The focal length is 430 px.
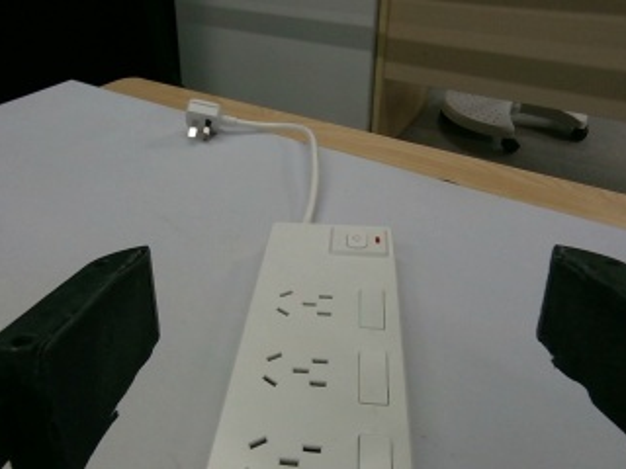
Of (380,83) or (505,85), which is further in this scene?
(380,83)

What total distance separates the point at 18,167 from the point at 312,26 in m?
1.209

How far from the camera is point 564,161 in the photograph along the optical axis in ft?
5.289

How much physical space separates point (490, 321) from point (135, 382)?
0.687ft

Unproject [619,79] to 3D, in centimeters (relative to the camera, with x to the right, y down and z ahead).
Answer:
(79.6, -40.5, 110.2)

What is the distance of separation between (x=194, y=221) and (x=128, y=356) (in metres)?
0.273

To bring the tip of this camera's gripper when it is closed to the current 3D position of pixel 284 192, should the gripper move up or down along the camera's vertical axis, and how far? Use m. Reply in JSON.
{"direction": "up", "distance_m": 0.043}

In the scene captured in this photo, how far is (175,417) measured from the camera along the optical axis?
216 mm

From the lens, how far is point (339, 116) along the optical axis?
5.102 feet

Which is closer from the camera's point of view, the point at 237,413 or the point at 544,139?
the point at 237,413

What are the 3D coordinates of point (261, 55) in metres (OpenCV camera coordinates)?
(-0.191, -0.660, 1.562)

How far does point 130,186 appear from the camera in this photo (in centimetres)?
38.6

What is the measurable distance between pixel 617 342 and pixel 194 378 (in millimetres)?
207

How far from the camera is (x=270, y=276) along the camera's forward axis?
10.26 inches

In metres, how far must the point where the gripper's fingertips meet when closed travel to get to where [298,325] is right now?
0.127

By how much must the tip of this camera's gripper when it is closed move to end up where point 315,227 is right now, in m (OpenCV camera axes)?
(-0.006, -0.011, 0.184)

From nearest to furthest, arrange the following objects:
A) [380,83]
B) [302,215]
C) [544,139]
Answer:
[302,215] → [380,83] → [544,139]

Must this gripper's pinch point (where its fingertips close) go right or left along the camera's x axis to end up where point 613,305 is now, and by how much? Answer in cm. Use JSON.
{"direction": "right", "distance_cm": 4.4}

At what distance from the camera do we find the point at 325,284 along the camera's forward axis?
25.4 cm

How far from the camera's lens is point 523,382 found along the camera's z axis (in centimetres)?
22.9

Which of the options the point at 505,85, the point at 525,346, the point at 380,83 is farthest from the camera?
the point at 380,83

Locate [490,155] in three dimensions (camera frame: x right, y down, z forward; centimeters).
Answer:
(69.0, -30.9, 165.7)

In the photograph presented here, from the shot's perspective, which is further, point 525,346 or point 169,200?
point 169,200

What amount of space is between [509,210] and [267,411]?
0.263 m

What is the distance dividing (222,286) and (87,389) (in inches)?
8.66

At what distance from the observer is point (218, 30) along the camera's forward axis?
62.48 inches

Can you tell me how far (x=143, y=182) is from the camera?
0.392m
